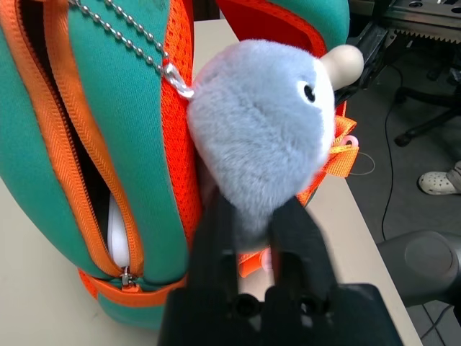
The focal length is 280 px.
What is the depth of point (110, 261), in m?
0.136
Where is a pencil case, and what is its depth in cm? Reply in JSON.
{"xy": [117, 234], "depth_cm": 13.4}
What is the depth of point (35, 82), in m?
0.098
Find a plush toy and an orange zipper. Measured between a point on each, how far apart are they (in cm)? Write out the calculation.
Plush toy: pixel (259, 122), depth ≈ 10.0 cm
Orange zipper: pixel (86, 180), depth ≈ 11.9 cm
Gap across the image ≈ 7.4 cm
Depth gap = 11.9 − 10.0 = 1.9 cm
Total distance = √(gap across the image² + depth gap²) = √(7.4² + 1.9²) = 7.6 cm
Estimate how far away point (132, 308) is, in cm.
15.7
